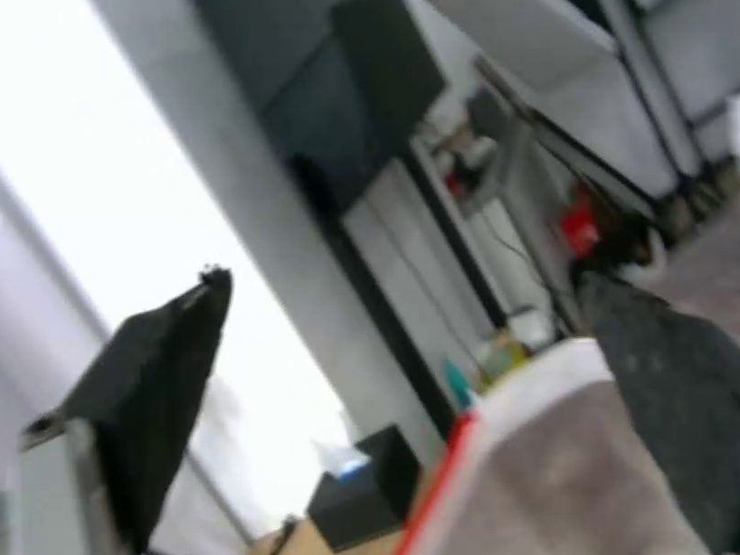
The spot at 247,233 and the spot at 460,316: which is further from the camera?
The spot at 460,316
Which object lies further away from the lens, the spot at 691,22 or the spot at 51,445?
The spot at 691,22
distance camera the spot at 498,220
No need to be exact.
Approx. 1.8 meters
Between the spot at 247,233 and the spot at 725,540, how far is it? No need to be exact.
Approx. 0.8 meters
